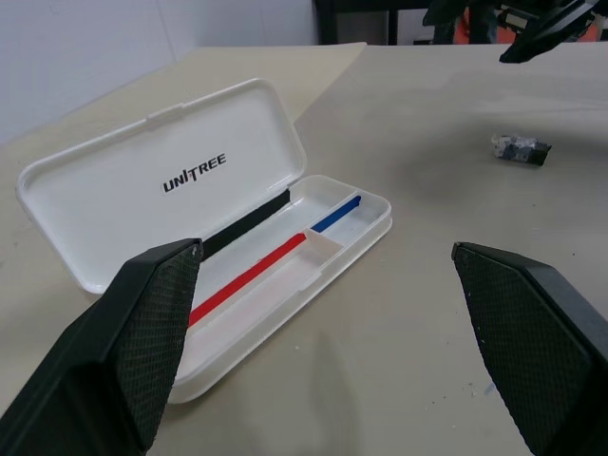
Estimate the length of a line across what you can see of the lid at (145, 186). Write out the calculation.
Real size ≈ 19.0 cm
Edges: (47, 238), (285, 113)
Size in pixels = √((285 − 47)² + (238 − 113)²) = 269 px
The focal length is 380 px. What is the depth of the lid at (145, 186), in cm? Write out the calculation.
Depth = focal length × real size / size in pixels = 380 × 19.0 / 269 = 26.8 cm
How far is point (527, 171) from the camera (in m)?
0.325
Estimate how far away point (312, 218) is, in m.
0.304
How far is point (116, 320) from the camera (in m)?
0.062
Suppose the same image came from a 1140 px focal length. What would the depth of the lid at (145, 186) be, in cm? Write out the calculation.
Depth = focal length × real size / size in pixels = 1140 × 19.0 / 269 = 80.5 cm
